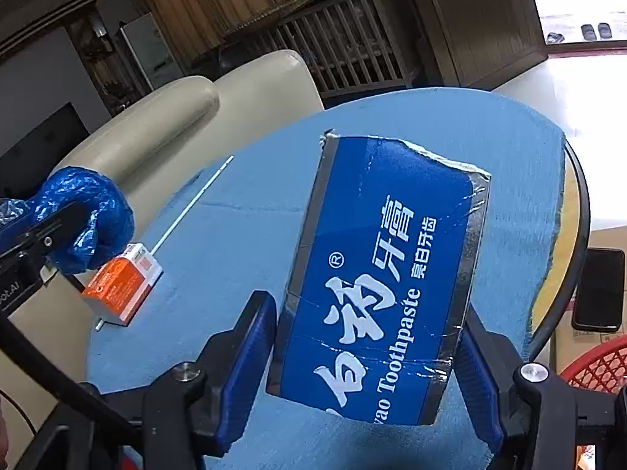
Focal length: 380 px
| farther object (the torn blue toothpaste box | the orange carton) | orange carton |
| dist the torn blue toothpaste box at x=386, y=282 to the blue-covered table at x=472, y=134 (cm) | 52 |
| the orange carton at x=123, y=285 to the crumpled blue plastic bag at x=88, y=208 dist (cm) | 41 |
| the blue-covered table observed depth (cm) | 58 |
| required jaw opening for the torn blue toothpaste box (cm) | 5 |
